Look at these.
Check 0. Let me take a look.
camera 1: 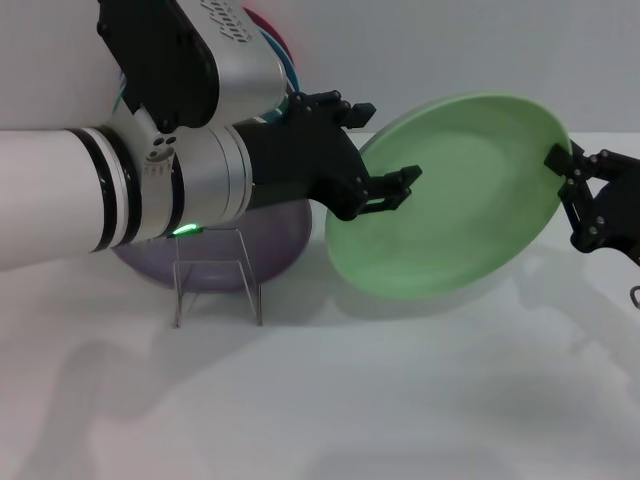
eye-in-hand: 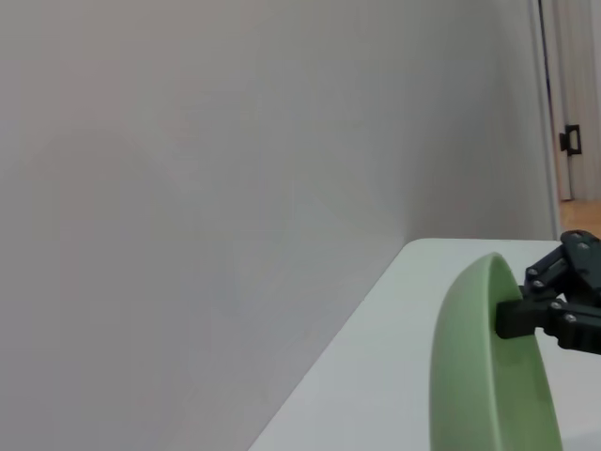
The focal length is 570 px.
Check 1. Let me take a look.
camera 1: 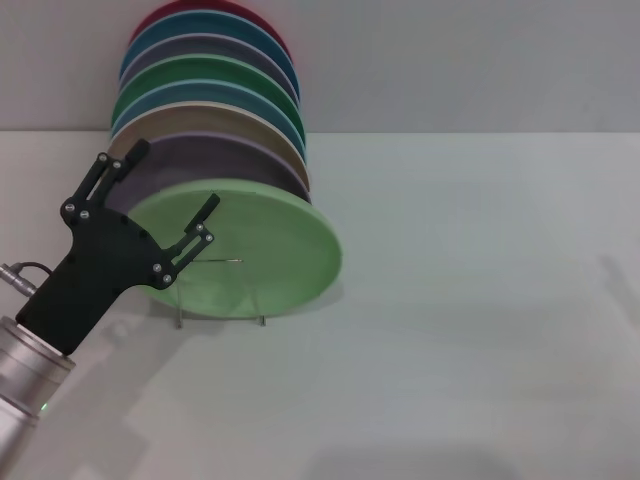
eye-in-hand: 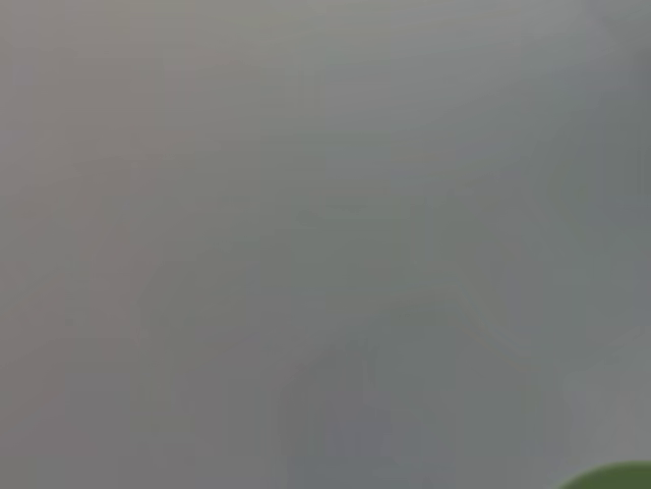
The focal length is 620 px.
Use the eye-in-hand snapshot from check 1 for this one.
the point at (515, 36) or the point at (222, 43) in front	point at (222, 43)
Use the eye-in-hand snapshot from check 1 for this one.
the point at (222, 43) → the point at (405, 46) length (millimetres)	189
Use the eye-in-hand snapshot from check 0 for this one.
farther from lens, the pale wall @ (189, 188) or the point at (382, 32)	point at (382, 32)
